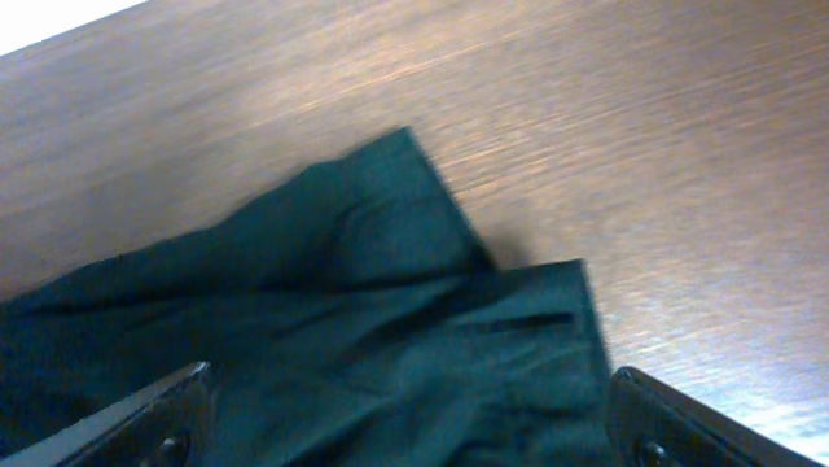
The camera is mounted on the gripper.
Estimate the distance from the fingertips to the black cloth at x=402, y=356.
Around 14.7 centimetres
